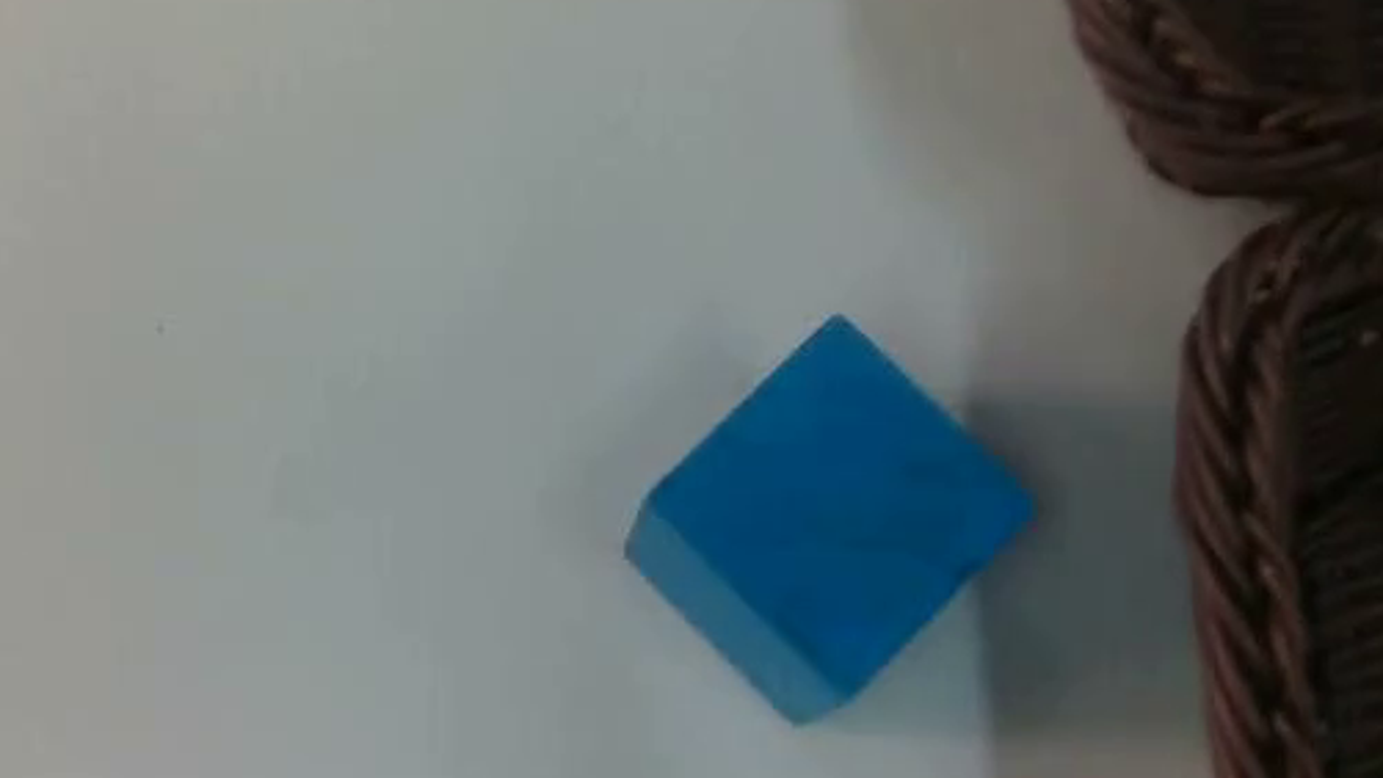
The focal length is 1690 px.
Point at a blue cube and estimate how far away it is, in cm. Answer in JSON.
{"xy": [829, 520], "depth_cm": 28.7}
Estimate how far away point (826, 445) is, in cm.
29.0
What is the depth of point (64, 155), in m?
0.347
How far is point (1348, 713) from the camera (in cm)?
32.0
